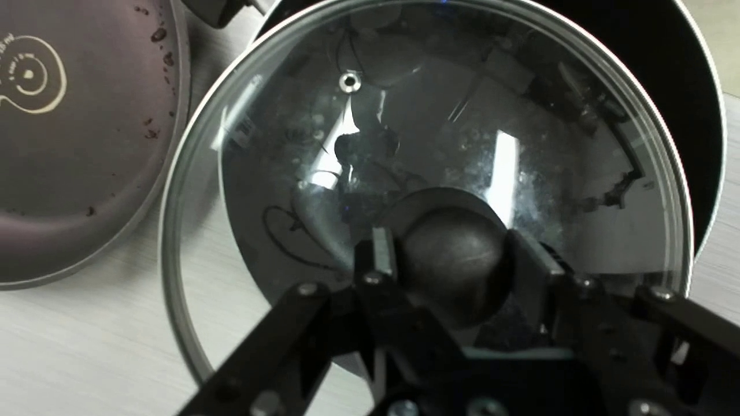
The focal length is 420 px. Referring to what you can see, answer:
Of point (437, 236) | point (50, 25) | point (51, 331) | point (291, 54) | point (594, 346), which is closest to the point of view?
point (594, 346)

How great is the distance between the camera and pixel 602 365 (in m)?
0.085

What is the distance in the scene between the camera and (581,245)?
23.7 cm

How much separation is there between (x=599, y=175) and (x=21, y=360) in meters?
0.479

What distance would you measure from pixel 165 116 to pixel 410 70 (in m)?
0.210

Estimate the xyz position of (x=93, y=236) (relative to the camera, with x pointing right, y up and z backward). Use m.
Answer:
(-0.216, -0.020, -0.330)

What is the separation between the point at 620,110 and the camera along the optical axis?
0.709 feet

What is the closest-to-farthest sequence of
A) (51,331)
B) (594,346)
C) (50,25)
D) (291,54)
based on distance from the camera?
(594,346) → (291,54) → (50,25) → (51,331)

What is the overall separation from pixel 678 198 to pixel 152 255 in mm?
360

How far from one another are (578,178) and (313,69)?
0.501 feet

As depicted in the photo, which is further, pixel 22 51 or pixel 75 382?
pixel 75 382

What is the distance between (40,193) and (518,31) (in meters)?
0.375

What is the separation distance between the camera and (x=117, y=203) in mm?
340

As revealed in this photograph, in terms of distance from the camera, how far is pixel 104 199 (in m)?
0.342

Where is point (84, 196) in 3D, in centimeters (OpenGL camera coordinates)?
(-23.2, 1.1, -34.3)

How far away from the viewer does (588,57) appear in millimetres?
210

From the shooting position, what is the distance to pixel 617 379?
8.0 centimetres

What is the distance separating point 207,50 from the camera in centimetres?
32.2

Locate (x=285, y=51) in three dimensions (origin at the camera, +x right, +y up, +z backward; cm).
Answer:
(-4.3, 7.9, -21.0)

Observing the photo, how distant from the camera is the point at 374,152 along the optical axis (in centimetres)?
22.7

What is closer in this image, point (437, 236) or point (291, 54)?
point (437, 236)

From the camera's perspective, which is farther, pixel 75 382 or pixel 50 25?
pixel 75 382

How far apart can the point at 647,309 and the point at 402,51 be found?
0.158m
